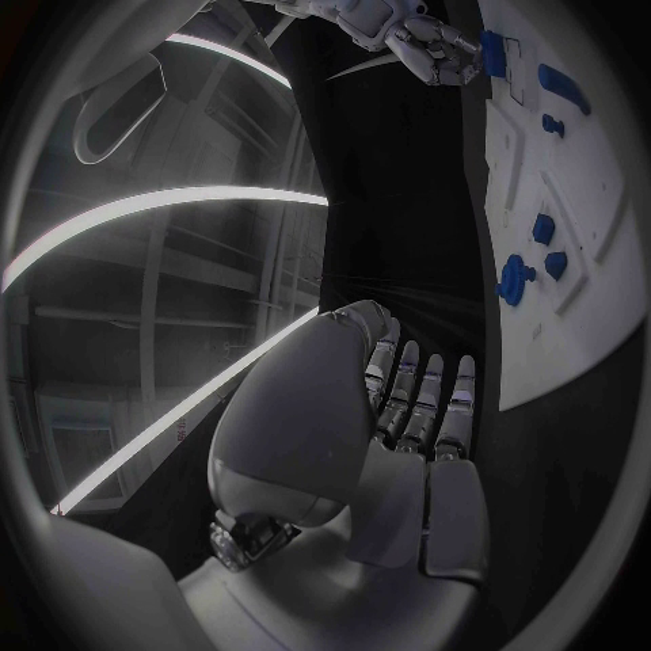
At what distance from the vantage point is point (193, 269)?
191.8 cm
